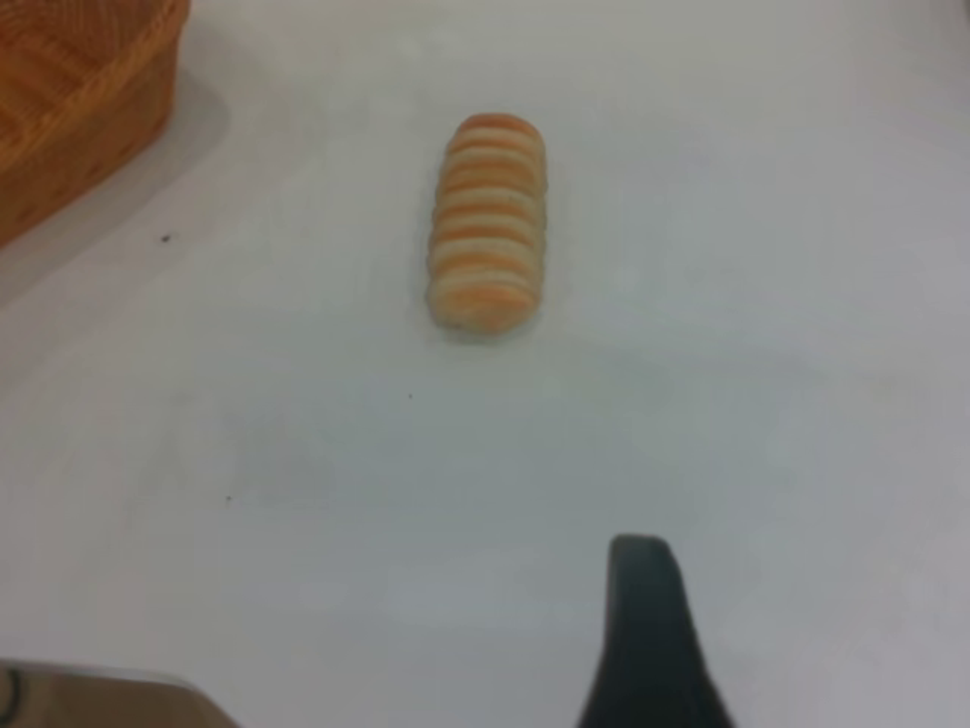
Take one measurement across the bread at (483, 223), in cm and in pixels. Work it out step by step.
Real size ~ 6.1 cm
Edges: (433, 220), (545, 227)
Size in the image = sqrt((545 - 433)**2 + (227 - 220)**2) = 112 px
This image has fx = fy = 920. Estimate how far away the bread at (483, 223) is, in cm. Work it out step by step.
Distance = focal length * real size / size in the image = 920 * 6.1 / 112 = 50.1 cm
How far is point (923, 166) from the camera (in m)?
0.573
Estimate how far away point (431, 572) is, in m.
0.437
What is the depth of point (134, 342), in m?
0.497
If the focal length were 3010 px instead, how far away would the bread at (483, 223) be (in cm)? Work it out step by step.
Distance = focal length * real size / size in the image = 3010 * 6.1 / 112 = 163.9 cm
